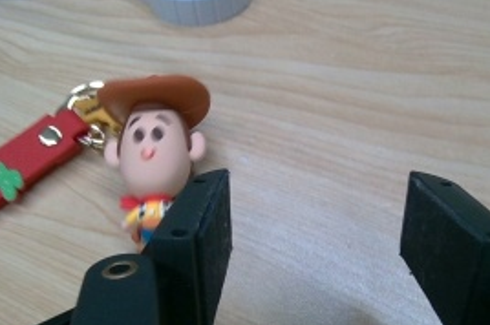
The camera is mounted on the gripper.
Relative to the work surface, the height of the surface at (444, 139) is 0 cm.
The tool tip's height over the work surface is 3 cm.
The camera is 12 cm above the work surface.
